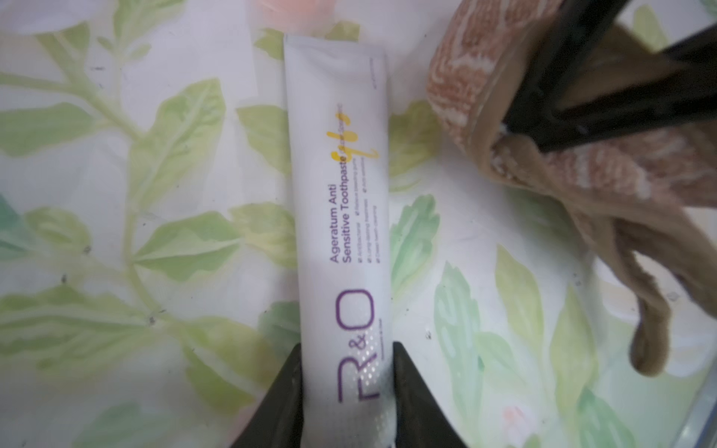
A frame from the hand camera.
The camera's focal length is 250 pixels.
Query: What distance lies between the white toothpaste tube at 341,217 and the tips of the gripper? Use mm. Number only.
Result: 51
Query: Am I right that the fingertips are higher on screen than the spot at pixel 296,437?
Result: yes
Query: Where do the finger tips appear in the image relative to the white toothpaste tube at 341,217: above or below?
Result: below
